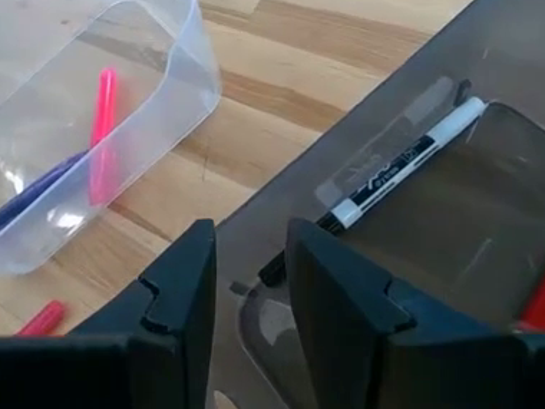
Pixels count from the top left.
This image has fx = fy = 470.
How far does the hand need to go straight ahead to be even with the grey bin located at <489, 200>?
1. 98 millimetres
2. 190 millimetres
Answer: 1.
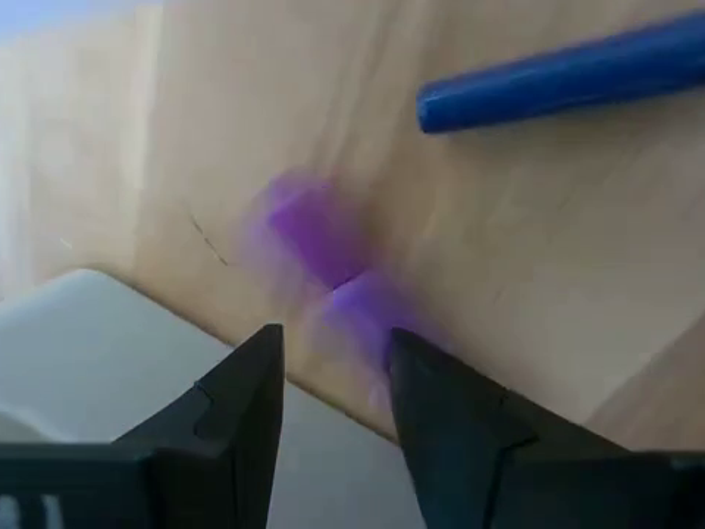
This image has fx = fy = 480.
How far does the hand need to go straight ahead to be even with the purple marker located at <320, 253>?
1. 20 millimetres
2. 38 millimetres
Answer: 1.
